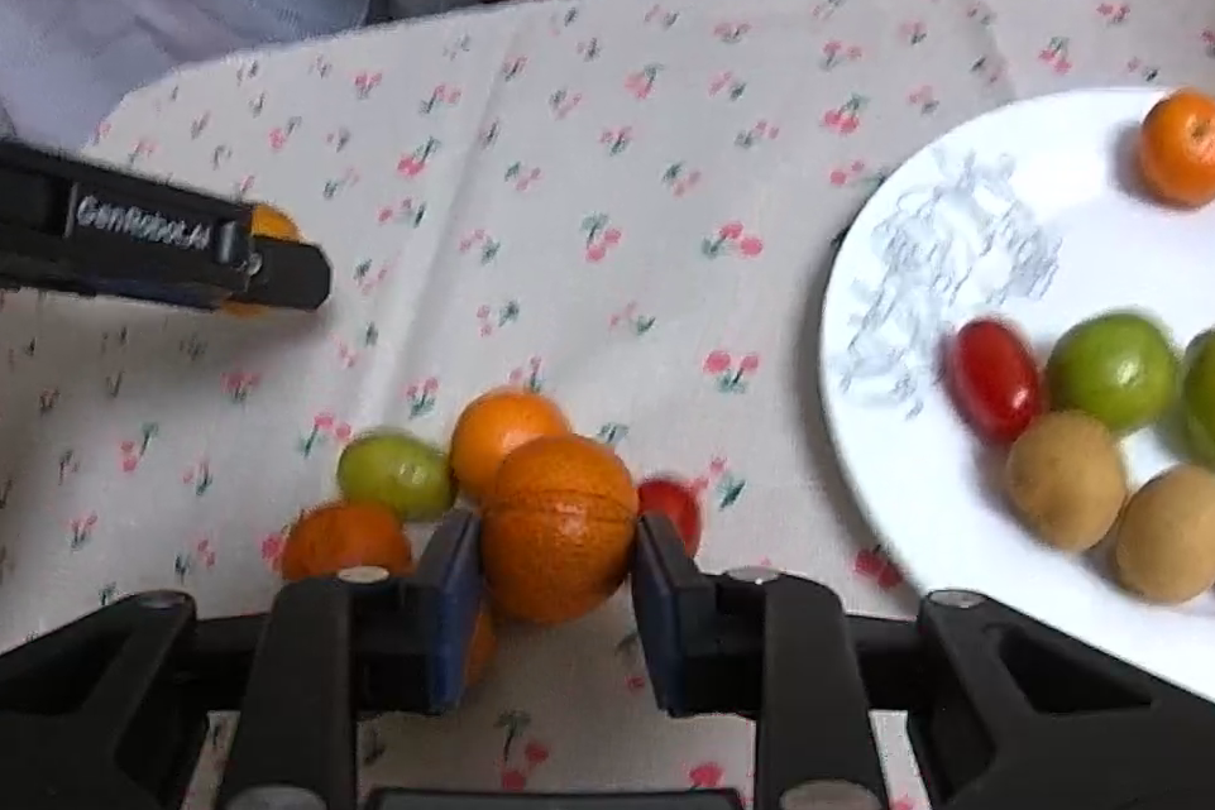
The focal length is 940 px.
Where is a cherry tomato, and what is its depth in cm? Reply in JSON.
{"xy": [989, 367], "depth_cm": 20.1}
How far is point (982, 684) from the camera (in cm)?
7.0
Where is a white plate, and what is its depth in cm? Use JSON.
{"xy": [1017, 219], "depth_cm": 24.6}
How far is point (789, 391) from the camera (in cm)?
23.8
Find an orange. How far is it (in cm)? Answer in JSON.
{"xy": [560, 509], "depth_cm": 14.0}
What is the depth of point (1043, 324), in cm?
22.5
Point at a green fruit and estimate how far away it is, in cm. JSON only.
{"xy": [1108, 367], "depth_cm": 18.4}
